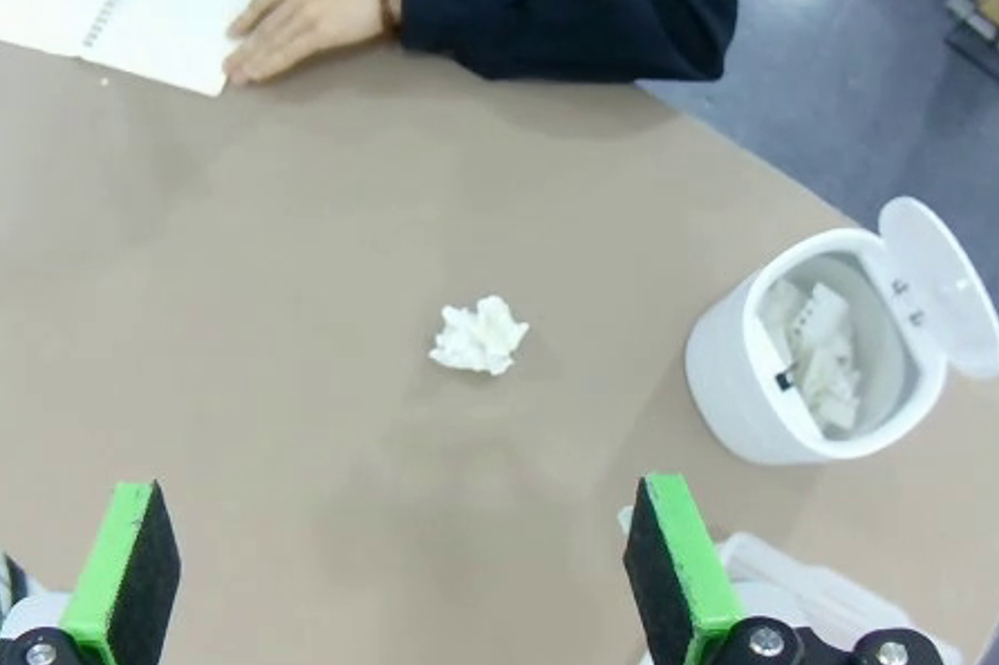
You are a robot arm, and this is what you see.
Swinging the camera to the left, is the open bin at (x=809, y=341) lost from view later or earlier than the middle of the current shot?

Earlier.

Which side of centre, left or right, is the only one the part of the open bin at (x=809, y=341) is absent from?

Left.

